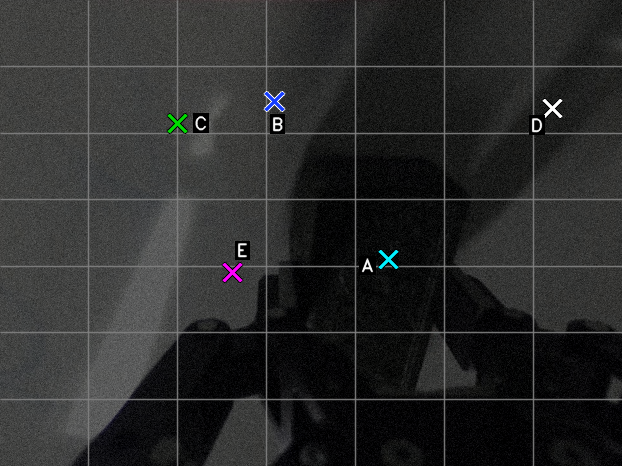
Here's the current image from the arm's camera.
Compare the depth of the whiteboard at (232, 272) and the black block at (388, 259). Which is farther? the whiteboard
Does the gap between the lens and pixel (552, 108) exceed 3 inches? yes
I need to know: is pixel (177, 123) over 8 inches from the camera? no
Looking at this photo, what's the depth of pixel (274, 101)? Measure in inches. 5.6 inches
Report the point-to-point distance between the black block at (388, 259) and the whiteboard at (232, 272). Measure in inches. 2.6 inches
